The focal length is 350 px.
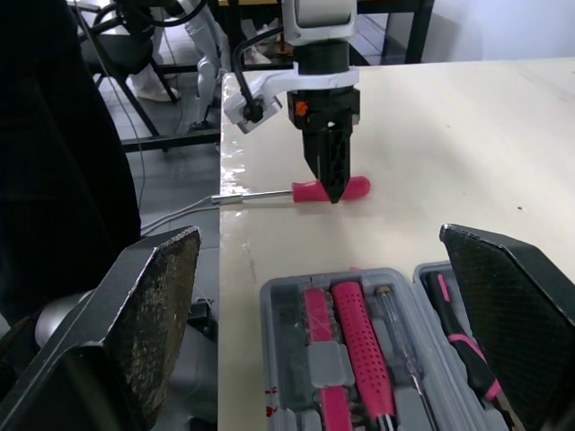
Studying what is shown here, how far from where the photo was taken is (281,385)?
0.756 feet

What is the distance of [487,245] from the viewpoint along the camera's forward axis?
3.07 inches

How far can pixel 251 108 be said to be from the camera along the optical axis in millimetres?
299

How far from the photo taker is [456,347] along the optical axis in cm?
24.3

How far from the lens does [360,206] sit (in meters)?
0.372

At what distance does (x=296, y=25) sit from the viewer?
0.900ft

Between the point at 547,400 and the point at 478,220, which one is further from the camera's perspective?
the point at 478,220

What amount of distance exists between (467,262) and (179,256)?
0.071 meters

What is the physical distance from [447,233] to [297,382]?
0.581 feet

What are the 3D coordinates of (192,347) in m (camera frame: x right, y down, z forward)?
(-0.118, 0.158, 0.426)

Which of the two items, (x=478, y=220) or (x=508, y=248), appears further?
(x=478, y=220)

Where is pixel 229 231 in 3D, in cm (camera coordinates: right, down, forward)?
(-6.1, 1.4, 35.7)

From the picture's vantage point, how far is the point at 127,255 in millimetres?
71

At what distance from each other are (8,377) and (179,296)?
0.319 meters

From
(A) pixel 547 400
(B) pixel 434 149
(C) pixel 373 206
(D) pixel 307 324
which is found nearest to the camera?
(A) pixel 547 400

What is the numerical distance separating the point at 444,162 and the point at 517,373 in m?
0.403

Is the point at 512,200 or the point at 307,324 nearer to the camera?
the point at 307,324

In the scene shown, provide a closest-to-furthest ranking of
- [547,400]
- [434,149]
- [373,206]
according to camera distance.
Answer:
[547,400]
[373,206]
[434,149]

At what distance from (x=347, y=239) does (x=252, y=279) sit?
9.9 cm

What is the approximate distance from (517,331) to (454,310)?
0.711 feet

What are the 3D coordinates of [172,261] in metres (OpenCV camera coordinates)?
(-0.026, 0.010, 0.079)

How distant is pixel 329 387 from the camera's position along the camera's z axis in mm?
225

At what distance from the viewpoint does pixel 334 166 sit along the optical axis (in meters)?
0.320
